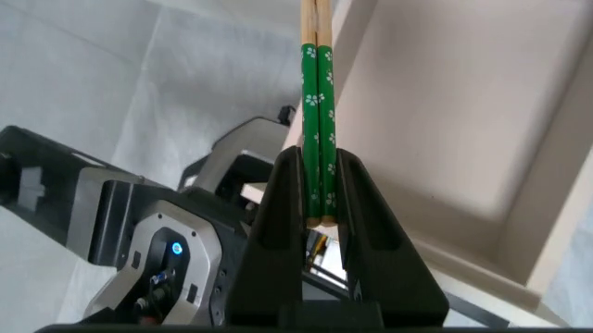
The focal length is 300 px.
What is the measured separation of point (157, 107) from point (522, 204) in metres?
1.200

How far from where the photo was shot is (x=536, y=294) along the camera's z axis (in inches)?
13.42

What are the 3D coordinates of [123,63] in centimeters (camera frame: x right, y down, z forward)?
(-65.1, -39.3, 113.7)

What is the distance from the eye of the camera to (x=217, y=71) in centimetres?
111.5

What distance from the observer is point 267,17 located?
0.794m

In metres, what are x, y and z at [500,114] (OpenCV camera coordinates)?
(0.336, -0.086, 0.489)

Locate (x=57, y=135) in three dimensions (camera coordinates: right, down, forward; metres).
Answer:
(-0.836, -0.111, 1.054)

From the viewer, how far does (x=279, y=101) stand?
103.5cm

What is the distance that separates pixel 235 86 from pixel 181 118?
259 mm

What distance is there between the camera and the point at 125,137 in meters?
1.251

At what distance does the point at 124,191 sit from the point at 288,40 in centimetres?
78.5

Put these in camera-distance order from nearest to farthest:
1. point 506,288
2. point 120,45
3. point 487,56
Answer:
point 506,288, point 487,56, point 120,45

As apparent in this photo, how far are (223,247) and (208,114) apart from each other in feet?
2.626

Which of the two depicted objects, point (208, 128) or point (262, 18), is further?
point (208, 128)

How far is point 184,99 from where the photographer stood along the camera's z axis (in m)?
1.155

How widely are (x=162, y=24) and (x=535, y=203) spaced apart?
1.311 meters

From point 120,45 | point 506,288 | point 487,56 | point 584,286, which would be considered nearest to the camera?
point 506,288

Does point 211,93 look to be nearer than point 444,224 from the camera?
No

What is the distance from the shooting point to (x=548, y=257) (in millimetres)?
345

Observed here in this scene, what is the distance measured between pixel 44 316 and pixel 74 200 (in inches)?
52.25

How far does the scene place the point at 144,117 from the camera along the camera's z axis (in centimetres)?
121.8

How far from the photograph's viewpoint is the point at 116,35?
107.0 centimetres
